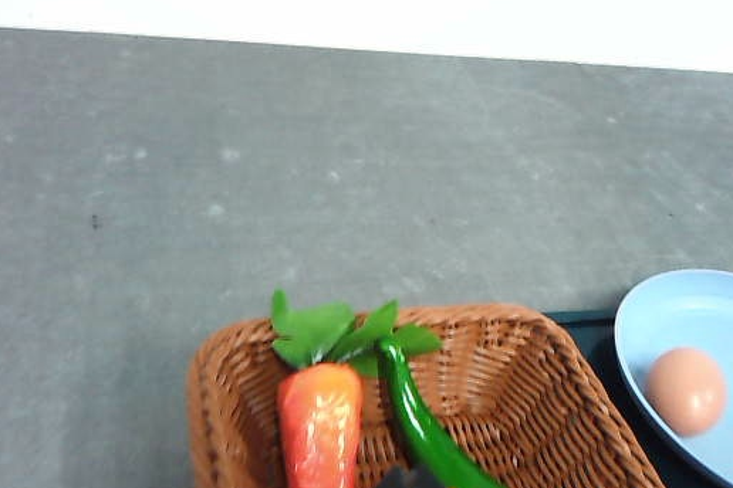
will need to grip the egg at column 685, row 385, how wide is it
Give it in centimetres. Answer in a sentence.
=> The egg at column 685, row 385 measures 4.7 cm across.
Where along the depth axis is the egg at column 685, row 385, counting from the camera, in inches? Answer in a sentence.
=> In camera coordinates, the egg at column 685, row 385 has a depth of 14.9 in.
